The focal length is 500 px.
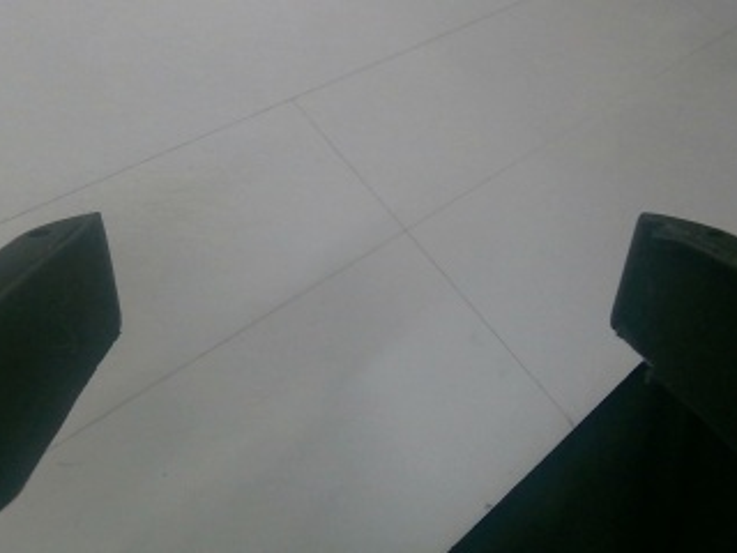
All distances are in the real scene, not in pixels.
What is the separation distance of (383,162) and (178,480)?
0.547ft

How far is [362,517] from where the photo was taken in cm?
17.4

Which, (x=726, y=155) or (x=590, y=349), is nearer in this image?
(x=590, y=349)

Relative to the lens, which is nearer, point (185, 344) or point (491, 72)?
point (185, 344)

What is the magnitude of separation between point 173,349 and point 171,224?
0.056 metres

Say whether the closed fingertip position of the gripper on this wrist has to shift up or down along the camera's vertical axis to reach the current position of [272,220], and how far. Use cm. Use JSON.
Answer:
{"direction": "up", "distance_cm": 2.1}

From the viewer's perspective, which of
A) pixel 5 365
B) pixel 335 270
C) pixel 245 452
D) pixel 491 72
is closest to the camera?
pixel 5 365

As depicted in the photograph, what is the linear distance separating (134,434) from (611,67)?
1.088 ft

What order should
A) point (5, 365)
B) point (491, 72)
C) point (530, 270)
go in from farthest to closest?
point (491, 72), point (530, 270), point (5, 365)

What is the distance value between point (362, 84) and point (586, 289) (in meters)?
0.154

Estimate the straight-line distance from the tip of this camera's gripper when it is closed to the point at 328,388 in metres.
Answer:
0.097

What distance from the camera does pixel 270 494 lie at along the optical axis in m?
0.170

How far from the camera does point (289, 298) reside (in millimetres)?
205

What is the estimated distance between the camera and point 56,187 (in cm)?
20.6

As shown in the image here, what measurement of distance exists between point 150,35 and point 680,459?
0.317 metres

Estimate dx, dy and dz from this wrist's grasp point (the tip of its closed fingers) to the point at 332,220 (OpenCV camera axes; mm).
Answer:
(-14, -21, 119)

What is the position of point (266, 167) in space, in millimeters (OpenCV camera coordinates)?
(-48, -51, 232)

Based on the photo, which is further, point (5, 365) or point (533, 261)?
point (533, 261)

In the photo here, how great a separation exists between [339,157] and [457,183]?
60 mm

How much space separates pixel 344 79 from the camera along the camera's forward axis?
268mm

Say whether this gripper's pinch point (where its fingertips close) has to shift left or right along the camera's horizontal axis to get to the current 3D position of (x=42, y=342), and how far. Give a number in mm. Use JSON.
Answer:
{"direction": "left", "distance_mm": 40}

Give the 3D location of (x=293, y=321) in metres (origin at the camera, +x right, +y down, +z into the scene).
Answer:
(-0.031, 0.018, 0.201)

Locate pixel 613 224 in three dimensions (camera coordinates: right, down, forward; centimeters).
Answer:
(12.3, -2.6, 26.1)

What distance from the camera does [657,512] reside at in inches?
7.84

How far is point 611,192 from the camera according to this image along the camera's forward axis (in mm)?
270

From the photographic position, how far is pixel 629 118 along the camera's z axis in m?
0.300

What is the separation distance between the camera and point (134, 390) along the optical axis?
0.176m
